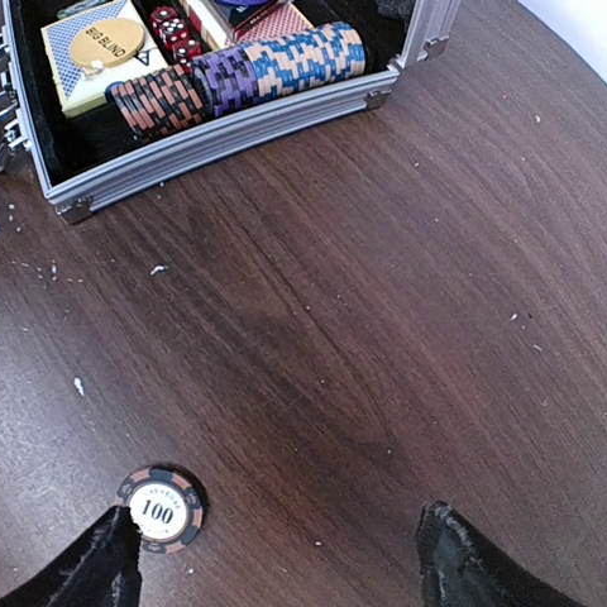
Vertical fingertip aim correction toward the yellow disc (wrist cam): Up.
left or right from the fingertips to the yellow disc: Left.
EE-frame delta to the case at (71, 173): 10.0 cm left, then 6.9 cm up, then 13.2 cm forward.
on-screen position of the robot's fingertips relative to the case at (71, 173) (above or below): Below.
